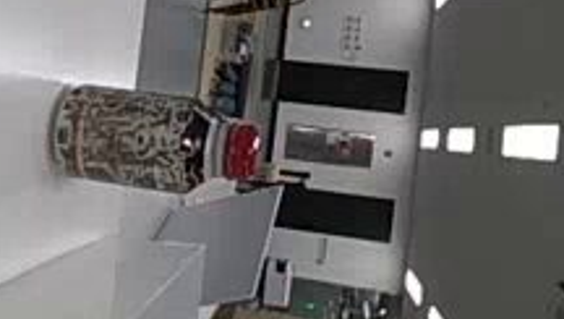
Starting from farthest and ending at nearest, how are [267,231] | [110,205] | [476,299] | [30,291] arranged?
[476,299], [267,231], [110,205], [30,291]

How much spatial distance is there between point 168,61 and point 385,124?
21.770 ft

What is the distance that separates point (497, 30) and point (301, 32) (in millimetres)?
4056

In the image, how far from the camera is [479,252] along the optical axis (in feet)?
20.521

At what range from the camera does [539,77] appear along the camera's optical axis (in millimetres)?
5013

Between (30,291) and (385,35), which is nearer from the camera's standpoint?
(30,291)

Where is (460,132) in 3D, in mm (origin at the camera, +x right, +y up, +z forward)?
(2260, 372, 7511)

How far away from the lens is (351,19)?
9.738 metres

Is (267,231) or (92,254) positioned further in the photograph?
(267,231)

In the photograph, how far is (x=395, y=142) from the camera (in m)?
9.908

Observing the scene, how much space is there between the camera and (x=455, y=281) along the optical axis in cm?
706.5

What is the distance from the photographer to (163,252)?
0.443m

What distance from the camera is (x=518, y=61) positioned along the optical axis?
5.606 metres

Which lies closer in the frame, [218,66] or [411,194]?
[218,66]

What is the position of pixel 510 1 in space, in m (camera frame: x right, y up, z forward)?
(2.355, 1.657, 6.017)

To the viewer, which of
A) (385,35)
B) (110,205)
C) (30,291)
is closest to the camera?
(30,291)

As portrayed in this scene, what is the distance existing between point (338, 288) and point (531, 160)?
591.1cm

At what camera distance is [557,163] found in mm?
4489

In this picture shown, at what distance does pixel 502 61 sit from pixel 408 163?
13.094 ft

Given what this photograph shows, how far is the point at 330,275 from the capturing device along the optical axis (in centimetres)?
1034.7

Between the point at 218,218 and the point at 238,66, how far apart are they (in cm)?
452.0

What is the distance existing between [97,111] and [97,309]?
0.414 ft

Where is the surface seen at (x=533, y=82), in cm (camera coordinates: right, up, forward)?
(218.1, 68.8, 514.5)
